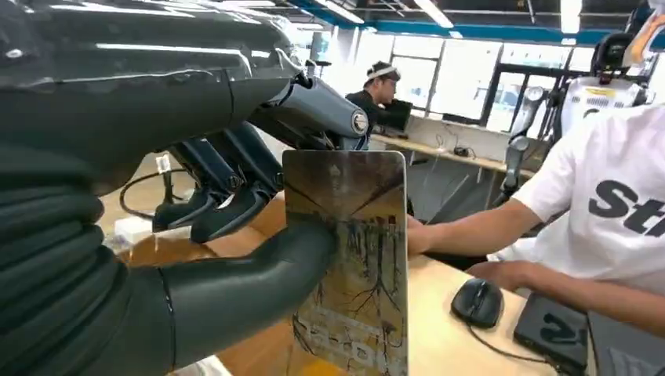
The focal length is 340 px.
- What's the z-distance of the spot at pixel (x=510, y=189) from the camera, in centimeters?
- 172.5 cm
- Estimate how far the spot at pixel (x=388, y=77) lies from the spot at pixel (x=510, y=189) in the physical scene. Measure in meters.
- 0.907 m
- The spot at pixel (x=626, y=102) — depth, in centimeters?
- 136.1 cm
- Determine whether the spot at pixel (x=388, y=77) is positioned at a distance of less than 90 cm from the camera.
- No
